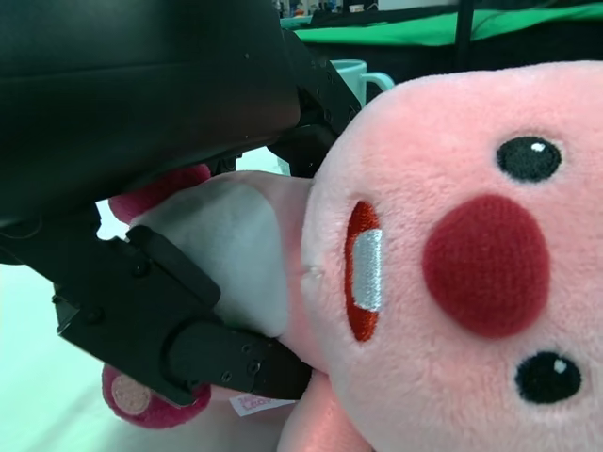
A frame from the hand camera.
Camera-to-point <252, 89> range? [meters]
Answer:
Roughly 0.079 meters.
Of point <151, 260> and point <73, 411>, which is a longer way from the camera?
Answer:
Point <73, 411>.
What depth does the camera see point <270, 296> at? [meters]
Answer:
Roughly 0.091 meters.
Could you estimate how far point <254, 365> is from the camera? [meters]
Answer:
Roughly 0.093 meters.
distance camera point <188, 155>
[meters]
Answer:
Roughly 0.074 meters.
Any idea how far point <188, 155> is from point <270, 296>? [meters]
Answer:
Roughly 0.038 meters.
